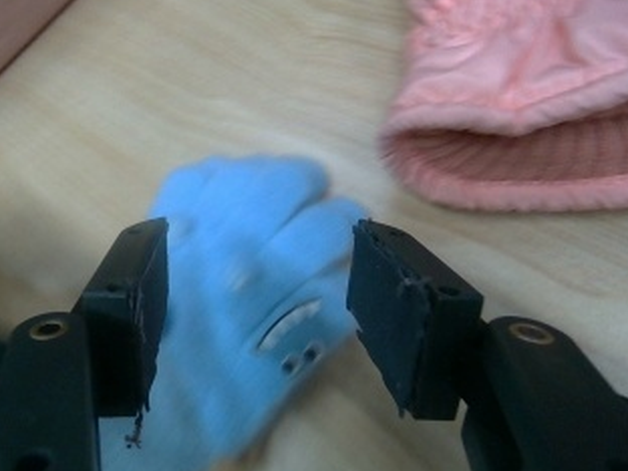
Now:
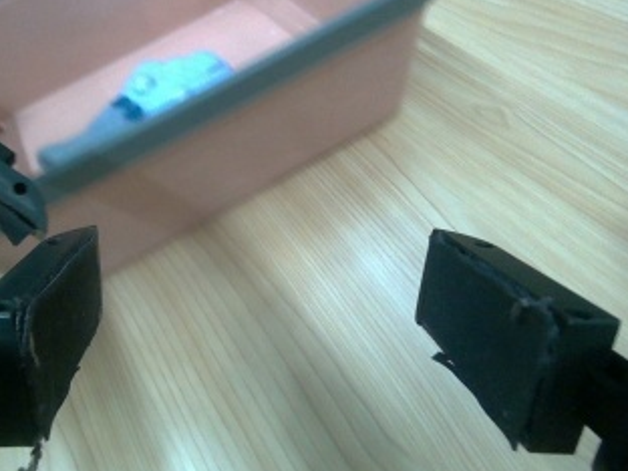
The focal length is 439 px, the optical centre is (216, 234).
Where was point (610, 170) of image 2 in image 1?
out of view
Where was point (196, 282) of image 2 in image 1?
[42, 73]
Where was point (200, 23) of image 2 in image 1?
out of view
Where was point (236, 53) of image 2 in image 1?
out of view
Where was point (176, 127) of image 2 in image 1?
out of view
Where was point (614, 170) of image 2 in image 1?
out of view
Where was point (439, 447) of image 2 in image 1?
[238, 81]
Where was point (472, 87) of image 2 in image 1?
out of view
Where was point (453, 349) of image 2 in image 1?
on the gripper
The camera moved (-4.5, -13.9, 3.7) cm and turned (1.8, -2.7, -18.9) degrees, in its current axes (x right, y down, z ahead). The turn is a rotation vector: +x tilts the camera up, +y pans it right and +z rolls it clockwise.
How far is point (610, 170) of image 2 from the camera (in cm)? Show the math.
Same point in image 1: out of view, so can't triangulate
Estimated depth ~ 21.0 cm
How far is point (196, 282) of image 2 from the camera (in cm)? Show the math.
Same point in image 1: (42, 73)
Lens distortion: small
With the camera's turn undone = (42, 73) rotated by (-1.8, 2.7, 18.9) degrees = (124, 48)
Disparity in y = 48 - 282 = -234 px
Pixels from centre = 48 - 234 = -186 px
Depth = (focal length * move down - pixels from centre * move ahead) / disparity = (439 * (-13.9) - (-186) * 3.7) / (-234) = (-6102.1 - (-688.2)) / (-234) = -5413.9 / (-234) = 23.1 cm
